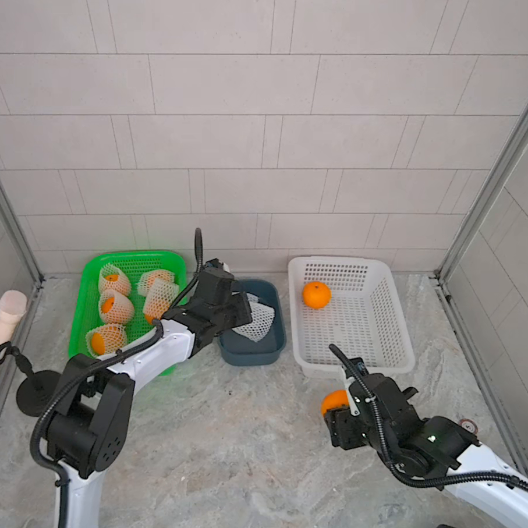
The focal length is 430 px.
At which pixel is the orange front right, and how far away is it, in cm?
(316, 294), 112.2 cm
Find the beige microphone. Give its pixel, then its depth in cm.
(11, 304), 76.3 cm
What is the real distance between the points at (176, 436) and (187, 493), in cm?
12.2
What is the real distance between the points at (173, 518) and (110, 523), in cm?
11.8
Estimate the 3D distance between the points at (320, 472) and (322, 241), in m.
0.618
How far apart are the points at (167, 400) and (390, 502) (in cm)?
50.3
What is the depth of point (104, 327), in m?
1.007
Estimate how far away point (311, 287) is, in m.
1.129
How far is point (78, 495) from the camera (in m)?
0.561
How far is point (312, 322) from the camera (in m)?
1.114
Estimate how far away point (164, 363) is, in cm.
64.4
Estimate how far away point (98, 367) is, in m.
0.555
